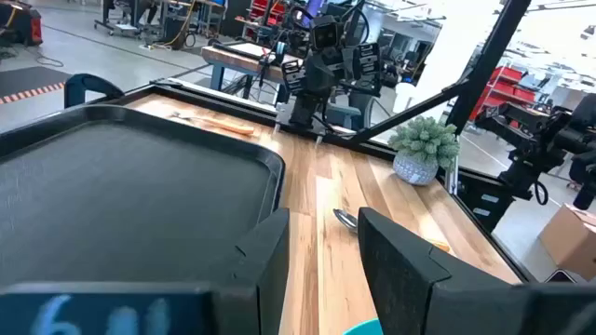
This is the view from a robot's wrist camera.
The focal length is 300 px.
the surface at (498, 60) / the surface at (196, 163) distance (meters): 0.681
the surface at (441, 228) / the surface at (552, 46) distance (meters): 5.033
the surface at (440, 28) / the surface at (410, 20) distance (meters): 0.429
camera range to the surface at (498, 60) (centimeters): 67.0
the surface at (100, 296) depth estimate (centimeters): 3.5
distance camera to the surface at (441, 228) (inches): 20.8
